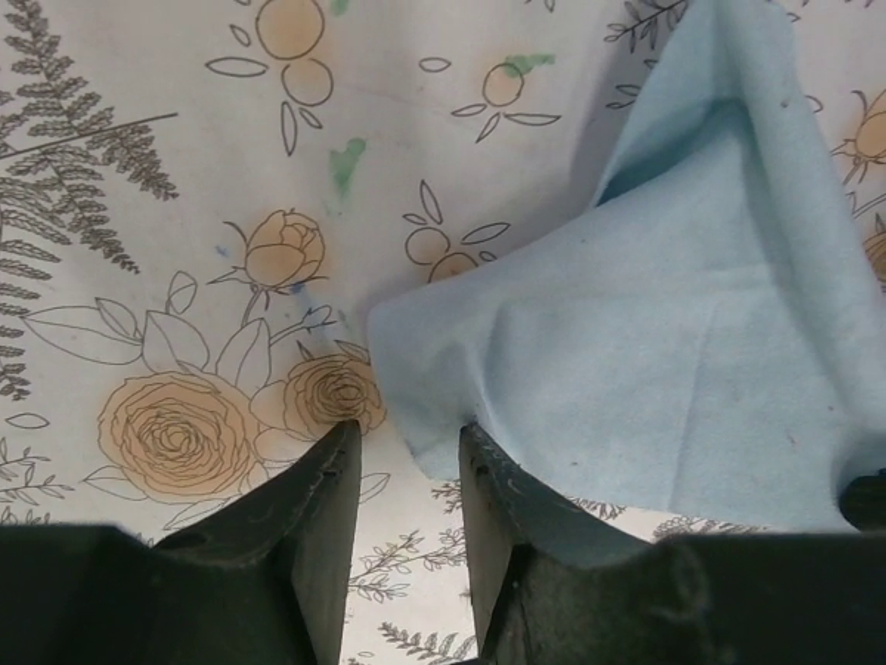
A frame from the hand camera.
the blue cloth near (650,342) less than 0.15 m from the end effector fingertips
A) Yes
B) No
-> A) Yes
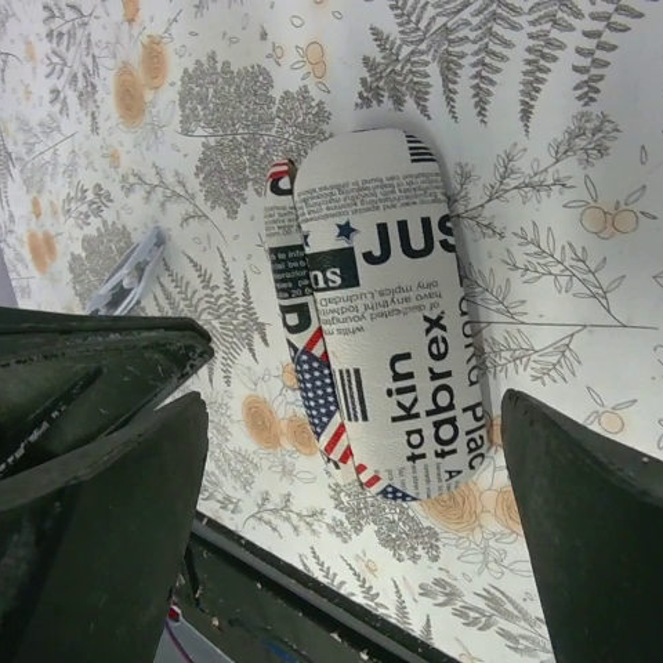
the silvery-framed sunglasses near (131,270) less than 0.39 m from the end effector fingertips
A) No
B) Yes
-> B) Yes
